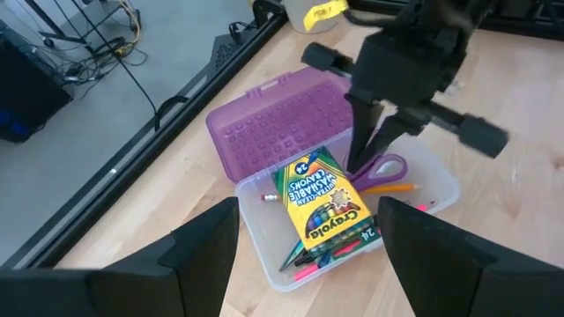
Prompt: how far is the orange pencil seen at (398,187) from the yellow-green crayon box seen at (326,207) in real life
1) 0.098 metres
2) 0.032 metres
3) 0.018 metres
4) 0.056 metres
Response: 1

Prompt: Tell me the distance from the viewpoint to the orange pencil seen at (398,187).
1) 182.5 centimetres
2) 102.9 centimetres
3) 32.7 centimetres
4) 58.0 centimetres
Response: 3

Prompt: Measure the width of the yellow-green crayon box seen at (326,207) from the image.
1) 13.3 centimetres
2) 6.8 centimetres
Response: 2

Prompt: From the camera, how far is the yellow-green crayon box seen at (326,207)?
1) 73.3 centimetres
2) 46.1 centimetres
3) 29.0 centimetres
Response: 3

